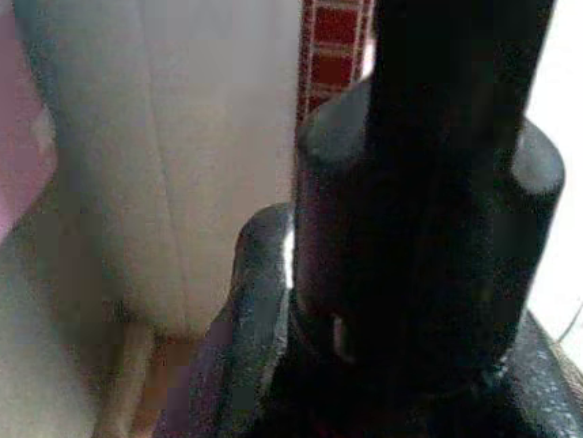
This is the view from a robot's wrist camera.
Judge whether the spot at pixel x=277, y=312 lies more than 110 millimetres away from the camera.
no
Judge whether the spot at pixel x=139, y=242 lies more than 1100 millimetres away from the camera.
no
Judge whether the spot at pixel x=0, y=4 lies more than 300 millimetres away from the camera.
yes
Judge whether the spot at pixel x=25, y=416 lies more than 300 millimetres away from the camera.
yes
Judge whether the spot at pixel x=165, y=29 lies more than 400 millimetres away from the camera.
yes
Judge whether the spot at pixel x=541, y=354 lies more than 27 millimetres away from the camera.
yes
